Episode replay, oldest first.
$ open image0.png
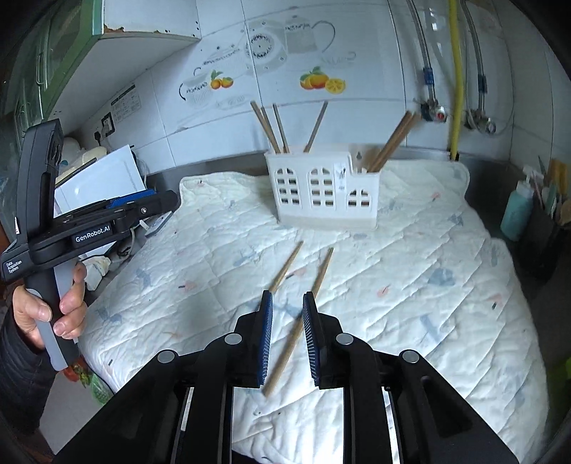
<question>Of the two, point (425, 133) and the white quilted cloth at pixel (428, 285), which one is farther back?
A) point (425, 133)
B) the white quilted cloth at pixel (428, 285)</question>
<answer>A) point (425, 133)</answer>
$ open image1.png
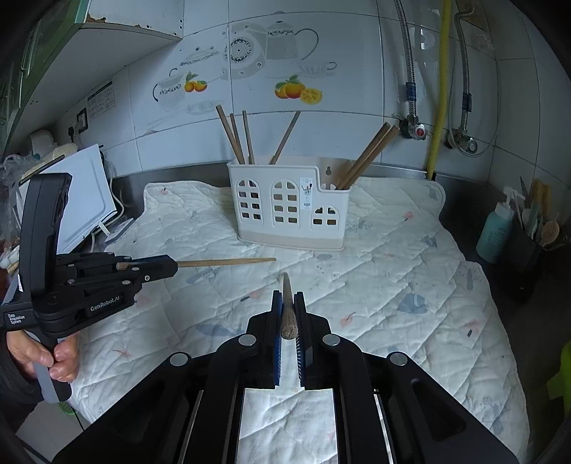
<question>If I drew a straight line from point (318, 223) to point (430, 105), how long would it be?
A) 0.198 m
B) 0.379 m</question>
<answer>B) 0.379 m</answer>
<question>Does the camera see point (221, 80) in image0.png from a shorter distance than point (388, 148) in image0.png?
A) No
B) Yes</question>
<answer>A) No</answer>
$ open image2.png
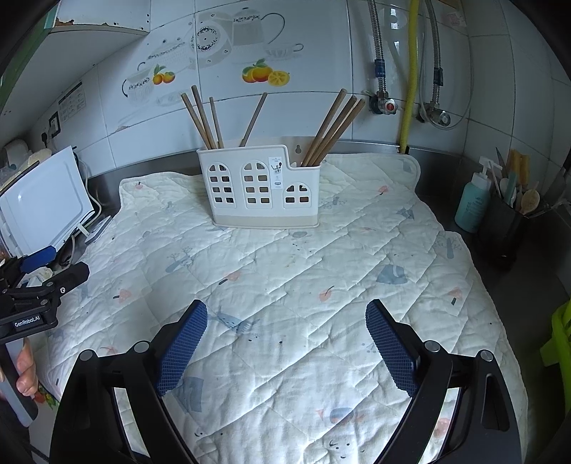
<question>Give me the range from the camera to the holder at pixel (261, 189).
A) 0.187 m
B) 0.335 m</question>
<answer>B) 0.335 m</answer>
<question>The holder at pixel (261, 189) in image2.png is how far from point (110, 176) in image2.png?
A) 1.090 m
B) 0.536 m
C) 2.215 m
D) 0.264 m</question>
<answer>B) 0.536 m</answer>
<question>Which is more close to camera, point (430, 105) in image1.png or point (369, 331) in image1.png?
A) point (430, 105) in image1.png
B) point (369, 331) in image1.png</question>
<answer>B) point (369, 331) in image1.png</answer>
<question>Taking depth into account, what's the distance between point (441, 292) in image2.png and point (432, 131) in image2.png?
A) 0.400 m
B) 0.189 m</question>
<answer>A) 0.400 m</answer>
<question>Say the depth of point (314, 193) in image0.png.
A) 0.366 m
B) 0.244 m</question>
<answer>A) 0.366 m</answer>
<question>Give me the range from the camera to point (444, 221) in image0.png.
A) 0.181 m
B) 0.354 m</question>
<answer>B) 0.354 m</answer>
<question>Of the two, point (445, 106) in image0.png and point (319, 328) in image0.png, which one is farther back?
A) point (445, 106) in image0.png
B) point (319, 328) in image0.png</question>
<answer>A) point (445, 106) in image0.png</answer>
